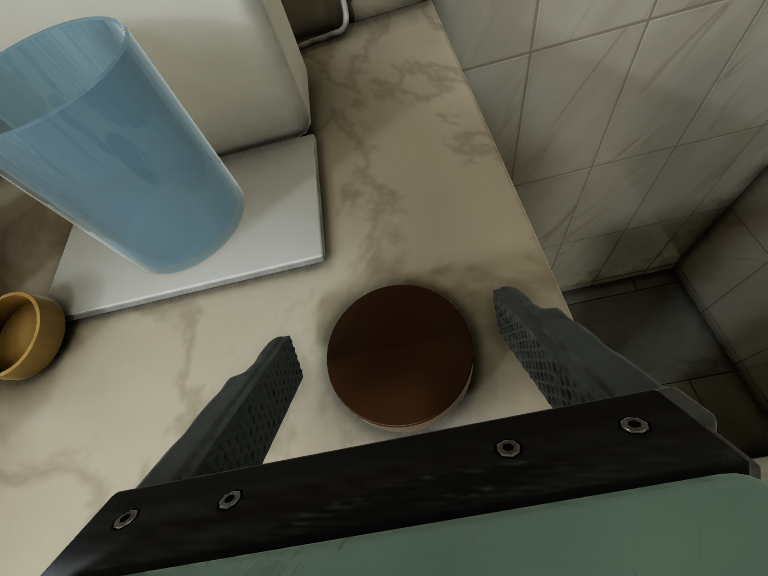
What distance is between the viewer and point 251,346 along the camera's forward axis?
239 millimetres

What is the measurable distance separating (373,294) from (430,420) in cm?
7.7

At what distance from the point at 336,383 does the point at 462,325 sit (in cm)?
7.4

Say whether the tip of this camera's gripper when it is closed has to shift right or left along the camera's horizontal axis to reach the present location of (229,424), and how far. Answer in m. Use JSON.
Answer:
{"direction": "left", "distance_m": 0.054}

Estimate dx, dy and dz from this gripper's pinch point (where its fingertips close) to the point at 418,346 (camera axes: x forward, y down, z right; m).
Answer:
(0.014, 0.008, 0.013)

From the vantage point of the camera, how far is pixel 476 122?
0.30 m

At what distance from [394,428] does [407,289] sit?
76mm

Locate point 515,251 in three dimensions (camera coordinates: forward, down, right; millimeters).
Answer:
(235, -23, 83)

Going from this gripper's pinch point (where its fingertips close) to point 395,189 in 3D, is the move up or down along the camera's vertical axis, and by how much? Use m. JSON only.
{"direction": "up", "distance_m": 0.097}

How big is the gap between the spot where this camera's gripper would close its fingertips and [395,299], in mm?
35

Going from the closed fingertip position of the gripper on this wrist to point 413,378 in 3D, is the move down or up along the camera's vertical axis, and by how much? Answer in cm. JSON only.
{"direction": "down", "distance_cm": 2.3}

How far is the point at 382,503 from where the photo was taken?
0.06 m

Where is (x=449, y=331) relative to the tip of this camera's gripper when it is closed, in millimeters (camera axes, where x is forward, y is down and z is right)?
(15, 0, 30)

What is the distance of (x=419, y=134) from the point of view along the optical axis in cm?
30.3

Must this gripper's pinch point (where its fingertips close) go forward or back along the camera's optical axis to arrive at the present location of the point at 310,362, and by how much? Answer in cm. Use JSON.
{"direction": "forward", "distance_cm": 4.1}

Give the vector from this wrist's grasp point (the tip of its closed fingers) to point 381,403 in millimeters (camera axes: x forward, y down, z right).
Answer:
(4, 35, -6)

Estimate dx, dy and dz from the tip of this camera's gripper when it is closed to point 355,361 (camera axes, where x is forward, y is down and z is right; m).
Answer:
(0.017, 0.017, -0.021)

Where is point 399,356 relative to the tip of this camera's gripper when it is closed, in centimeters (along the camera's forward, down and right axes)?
(1.4, 1.3, 0.3)

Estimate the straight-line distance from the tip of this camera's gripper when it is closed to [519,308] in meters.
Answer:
0.06

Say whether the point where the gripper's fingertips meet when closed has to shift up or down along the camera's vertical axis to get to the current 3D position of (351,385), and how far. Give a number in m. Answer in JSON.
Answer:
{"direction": "down", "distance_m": 0.028}
